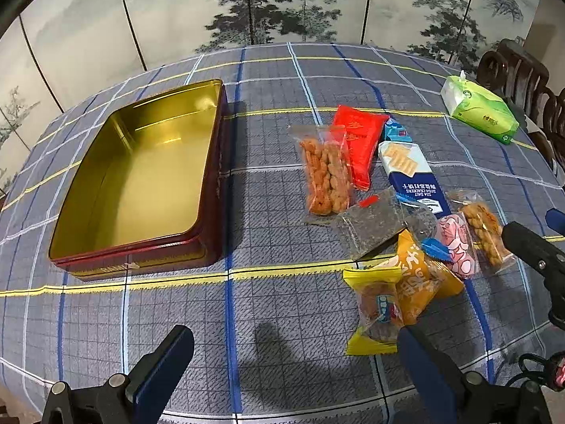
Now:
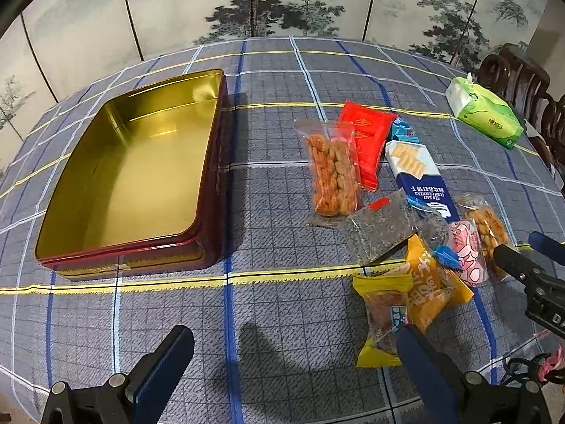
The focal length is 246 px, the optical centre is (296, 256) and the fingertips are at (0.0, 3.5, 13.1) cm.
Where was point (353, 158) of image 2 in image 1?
[345, 159]
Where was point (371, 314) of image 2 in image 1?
[361, 305]
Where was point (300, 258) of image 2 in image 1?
[295, 254]
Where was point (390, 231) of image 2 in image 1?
[379, 226]
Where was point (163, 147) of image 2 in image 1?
[166, 155]
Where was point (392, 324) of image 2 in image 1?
[379, 313]
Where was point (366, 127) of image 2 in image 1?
[358, 129]
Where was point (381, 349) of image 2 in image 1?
[371, 338]
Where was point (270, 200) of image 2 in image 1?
[267, 201]
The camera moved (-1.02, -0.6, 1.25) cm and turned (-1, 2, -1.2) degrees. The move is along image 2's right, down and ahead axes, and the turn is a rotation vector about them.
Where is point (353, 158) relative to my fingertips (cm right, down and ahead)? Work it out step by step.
In image 1: (345, 159)
Lens distortion: too large to triangulate
Estimated depth ≈ 20.0 cm
Right of the camera ≈ 5.0 cm
Down from the camera ≈ -8.6 cm
Offset = (right, down, depth) - fingertips = (5.0, -8.6, 20.0) - (0.0, 3.5, 13.1) = (5.0, -12.1, 6.9) cm
Is that point where the fingertips would close? no
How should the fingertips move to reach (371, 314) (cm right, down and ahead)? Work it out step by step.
In image 1: (361, 305)
Lens distortion: too large to triangulate
Estimated depth ≈ 13.9 cm
Right of the camera ≈ 4.5 cm
Down from the camera ≈ 3.5 cm
Offset = (right, down, depth) - fingertips = (4.5, 3.5, 13.9) - (0.0, 3.5, 13.1) = (4.5, 0.0, 0.8) cm
Is that point where the fingertips would close? maybe
